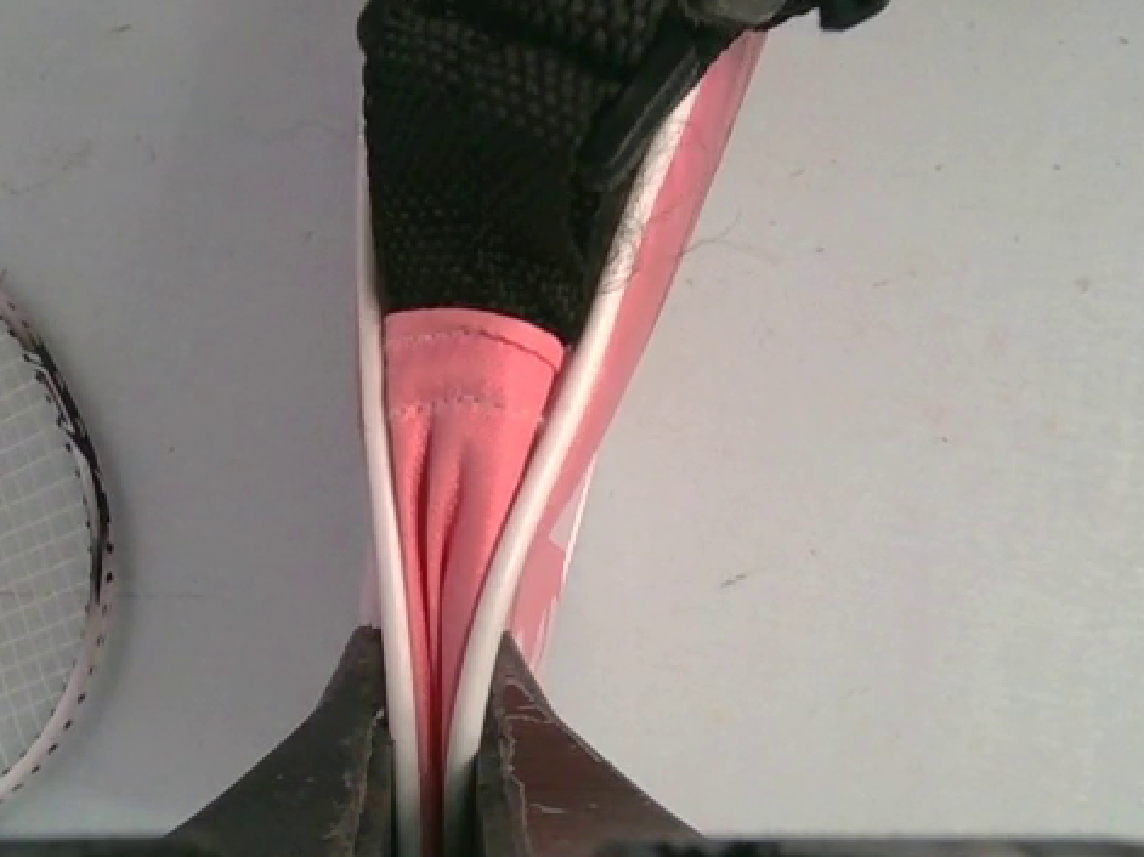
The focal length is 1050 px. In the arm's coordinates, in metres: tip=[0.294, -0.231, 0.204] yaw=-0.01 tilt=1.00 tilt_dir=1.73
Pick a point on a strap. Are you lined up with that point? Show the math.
Strap: pixel (542, 42)
Spot straight below the gripper: (603, 639)
Error right in the image ~ 0.026 m, after correcting for the viewing angle (in raw pixels, the point is left of the landing spot)
Error up in the image ~ 0.054 m
Image right, in the arm's axes = (cos(yaw), sin(yaw)) = (cos(-0.01), sin(-0.01)) = (1.000, -0.010)
Image up, in the arm's axes = (-sin(yaw), cos(yaw)) = (0.010, 1.000)
Move = error right * image right + error up * image up = 0.026 * (1.000, -0.010) + 0.054 * (0.010, 1.000) = (0.027, 0.054) m
Goal = tip + move = (0.294, -0.231) + (0.027, 0.054) = (0.321, -0.177) m
Length of the move = sqrt(0.027**2 + 0.054**2) = 0.060 m
Lined up (within 0.02 m)? 0.060 >= 0.02, so no
